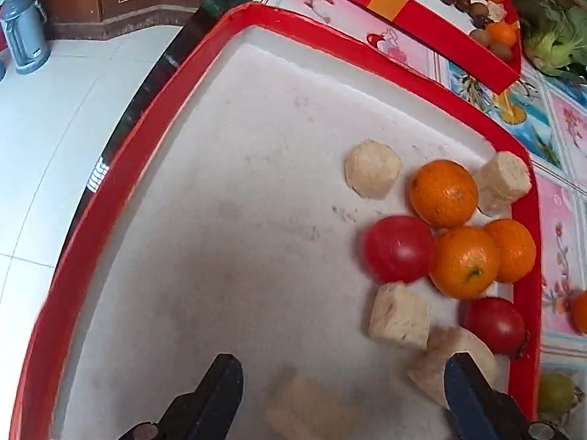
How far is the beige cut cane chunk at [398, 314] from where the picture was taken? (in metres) 0.142 m
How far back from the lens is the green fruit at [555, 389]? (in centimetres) 17.4 cm
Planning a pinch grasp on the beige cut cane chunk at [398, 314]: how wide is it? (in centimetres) 2.4 cm
